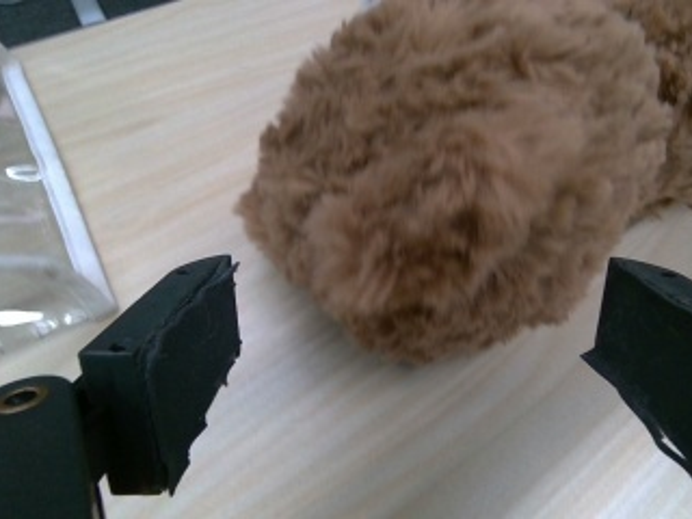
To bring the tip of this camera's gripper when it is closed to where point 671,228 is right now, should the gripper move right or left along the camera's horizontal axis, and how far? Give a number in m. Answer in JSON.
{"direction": "right", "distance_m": 0.146}

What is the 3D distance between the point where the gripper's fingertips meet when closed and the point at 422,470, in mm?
88

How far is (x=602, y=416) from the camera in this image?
175 millimetres

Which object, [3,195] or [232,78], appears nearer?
[3,195]

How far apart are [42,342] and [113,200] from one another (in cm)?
7.7

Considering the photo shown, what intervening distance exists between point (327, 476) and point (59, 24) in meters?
1.778

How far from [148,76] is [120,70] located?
0.020 metres

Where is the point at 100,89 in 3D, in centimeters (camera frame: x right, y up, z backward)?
(-14.7, 10.2, -29.0)

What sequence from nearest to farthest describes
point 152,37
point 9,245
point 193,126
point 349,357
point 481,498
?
point 481,498
point 349,357
point 9,245
point 193,126
point 152,37

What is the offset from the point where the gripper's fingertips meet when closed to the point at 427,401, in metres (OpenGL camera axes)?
(0.015, -0.048, -0.068)

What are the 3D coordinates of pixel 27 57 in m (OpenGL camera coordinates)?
(-0.202, 0.129, -0.310)

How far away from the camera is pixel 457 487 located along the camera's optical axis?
0.164 metres

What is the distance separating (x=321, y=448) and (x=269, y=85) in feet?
0.704

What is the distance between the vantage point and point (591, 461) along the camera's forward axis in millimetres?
166

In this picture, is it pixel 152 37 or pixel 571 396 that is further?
pixel 152 37

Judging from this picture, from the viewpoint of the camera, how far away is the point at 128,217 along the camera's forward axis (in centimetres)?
23.5

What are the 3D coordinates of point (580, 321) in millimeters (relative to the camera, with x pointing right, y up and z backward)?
(102, -27, -197)

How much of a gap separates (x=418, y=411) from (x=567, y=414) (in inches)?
2.29

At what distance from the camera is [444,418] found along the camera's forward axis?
6.97 inches

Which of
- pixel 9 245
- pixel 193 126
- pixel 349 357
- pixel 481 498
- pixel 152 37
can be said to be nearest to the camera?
pixel 481 498

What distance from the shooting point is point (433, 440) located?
6.81 inches

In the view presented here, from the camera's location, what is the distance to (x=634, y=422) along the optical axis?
173mm

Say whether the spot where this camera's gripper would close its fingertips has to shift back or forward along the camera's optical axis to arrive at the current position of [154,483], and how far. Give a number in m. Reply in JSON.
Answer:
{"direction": "back", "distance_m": 0.043}

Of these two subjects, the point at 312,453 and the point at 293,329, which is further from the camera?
the point at 293,329

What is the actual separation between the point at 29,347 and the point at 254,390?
9.5 centimetres

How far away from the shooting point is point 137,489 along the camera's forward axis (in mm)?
70

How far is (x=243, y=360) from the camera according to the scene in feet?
0.631
